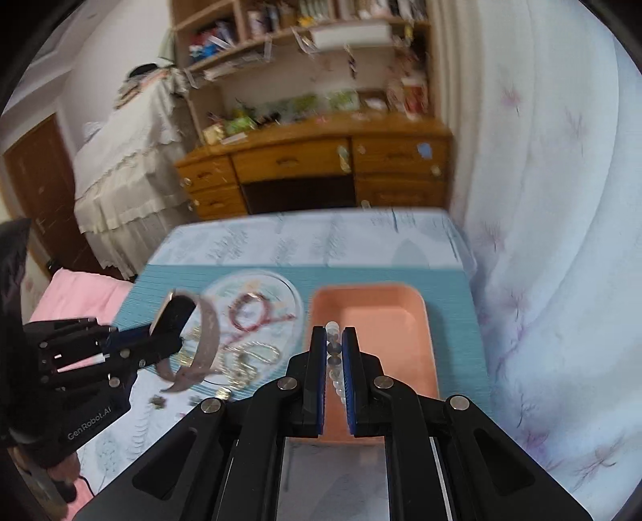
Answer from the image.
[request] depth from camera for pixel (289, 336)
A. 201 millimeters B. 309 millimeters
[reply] B.
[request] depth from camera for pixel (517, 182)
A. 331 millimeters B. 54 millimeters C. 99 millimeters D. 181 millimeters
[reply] A.
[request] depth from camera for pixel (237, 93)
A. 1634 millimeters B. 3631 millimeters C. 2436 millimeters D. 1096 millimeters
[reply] D.
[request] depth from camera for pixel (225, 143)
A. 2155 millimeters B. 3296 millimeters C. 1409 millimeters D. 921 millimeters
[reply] D.
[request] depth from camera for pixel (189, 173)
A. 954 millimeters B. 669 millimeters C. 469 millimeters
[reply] A.
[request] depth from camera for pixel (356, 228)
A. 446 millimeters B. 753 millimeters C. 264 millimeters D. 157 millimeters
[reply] A.
